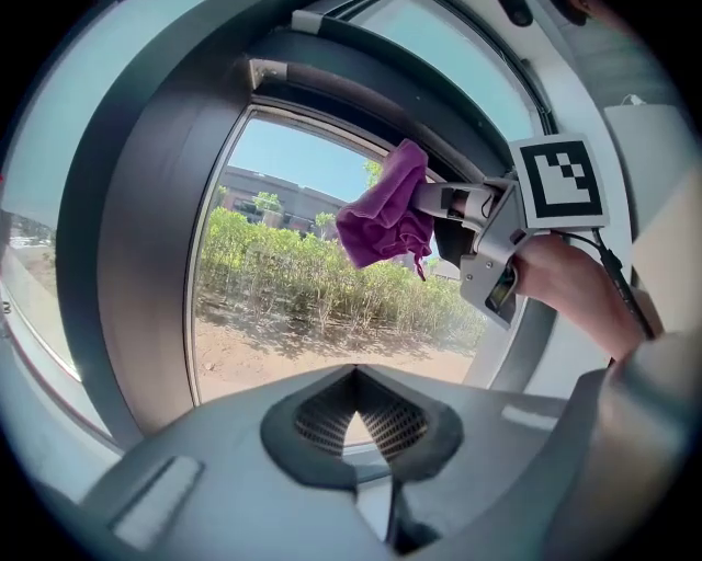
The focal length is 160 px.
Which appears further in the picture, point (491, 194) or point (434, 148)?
point (434, 148)

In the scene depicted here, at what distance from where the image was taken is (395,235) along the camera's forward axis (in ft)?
0.597

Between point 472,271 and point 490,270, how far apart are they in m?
0.018

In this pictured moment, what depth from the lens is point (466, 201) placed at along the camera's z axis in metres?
0.119

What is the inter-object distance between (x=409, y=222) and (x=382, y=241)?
38 mm

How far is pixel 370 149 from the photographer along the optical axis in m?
0.195

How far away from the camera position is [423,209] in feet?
0.503

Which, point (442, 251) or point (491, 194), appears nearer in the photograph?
point (491, 194)

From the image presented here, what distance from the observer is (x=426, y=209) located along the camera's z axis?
15.1 centimetres

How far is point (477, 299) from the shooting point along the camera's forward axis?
0.133 meters

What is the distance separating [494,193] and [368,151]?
17.8 cm

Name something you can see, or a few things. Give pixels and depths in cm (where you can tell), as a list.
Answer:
- cloth (384, 220): 16.0 cm
- glass (286, 286)

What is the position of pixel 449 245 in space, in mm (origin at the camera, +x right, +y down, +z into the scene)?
(115, -45, 181)

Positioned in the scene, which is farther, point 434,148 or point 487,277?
point 434,148

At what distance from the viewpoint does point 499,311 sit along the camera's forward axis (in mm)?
122

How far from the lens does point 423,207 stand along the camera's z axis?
0.499 ft

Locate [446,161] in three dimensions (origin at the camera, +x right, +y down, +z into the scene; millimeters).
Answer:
(143, -186, 199)

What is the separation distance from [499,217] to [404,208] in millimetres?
90
